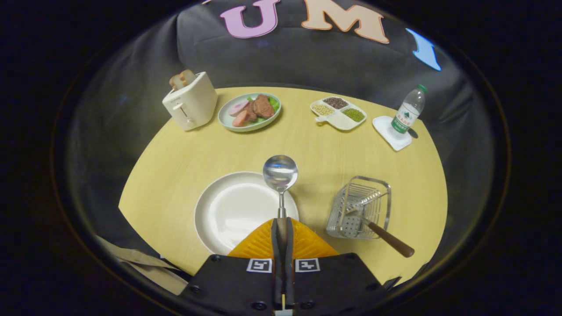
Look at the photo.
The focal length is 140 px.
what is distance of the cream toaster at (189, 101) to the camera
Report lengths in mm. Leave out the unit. 325
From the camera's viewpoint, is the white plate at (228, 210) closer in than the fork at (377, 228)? no
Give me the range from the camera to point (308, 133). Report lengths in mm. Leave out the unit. 385
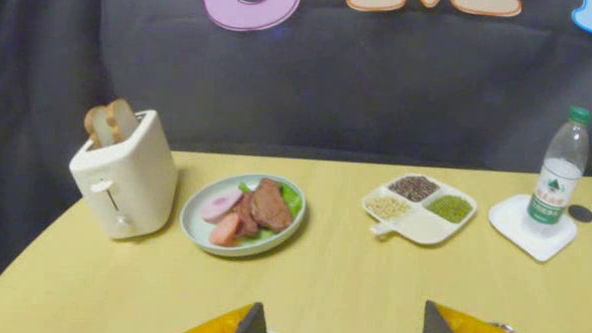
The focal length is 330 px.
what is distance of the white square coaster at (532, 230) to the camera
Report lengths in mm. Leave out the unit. 401
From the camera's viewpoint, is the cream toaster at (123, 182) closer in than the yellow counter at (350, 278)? no
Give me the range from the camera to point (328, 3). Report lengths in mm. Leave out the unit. 588
